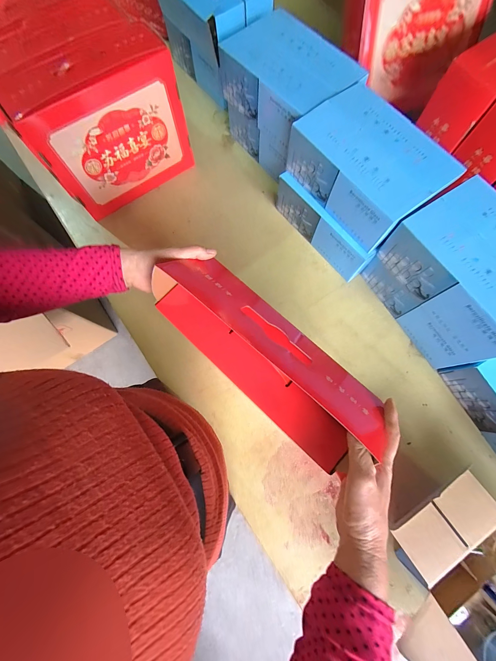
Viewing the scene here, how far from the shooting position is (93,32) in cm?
52.2

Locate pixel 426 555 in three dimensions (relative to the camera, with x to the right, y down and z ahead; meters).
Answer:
(0.307, 0.386, 0.454)

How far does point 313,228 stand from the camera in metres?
0.665

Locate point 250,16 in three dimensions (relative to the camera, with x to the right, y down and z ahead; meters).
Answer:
(0.005, -0.775, 0.652)

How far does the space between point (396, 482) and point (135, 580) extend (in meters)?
0.566

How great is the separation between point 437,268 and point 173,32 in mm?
974

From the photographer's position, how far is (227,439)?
0.600 m

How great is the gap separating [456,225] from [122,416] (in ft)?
2.009

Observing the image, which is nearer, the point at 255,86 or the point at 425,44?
the point at 255,86

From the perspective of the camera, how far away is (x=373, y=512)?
25.3 centimetres

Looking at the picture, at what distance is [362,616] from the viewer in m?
0.225

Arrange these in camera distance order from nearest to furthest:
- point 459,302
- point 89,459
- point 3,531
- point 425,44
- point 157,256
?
point 3,531
point 89,459
point 157,256
point 459,302
point 425,44

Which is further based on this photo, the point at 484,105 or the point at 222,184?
the point at 222,184

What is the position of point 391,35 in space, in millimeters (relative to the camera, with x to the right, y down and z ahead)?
(343, -707, 632)

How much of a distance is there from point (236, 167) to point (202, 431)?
72.0 centimetres

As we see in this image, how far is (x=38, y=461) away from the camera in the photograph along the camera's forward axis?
177 millimetres

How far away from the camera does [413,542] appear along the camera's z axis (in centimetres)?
45.7

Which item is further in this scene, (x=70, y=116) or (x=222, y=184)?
(x=222, y=184)

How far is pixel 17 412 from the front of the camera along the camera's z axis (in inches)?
7.56

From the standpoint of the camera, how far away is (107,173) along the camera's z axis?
2.121 feet

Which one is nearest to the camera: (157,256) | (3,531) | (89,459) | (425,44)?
(3,531)

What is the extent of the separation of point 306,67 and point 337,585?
2.858ft

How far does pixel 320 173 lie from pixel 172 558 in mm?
650
